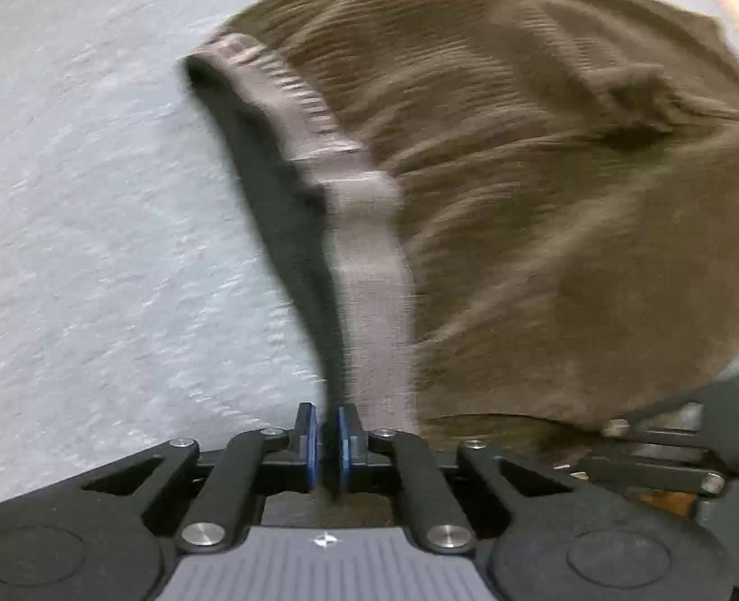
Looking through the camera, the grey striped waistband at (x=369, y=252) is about twenty-one centimetres away.
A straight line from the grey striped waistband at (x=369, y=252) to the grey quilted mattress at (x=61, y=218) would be twenty centimetres long.
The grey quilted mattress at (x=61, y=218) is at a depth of twenty-one centimetres.
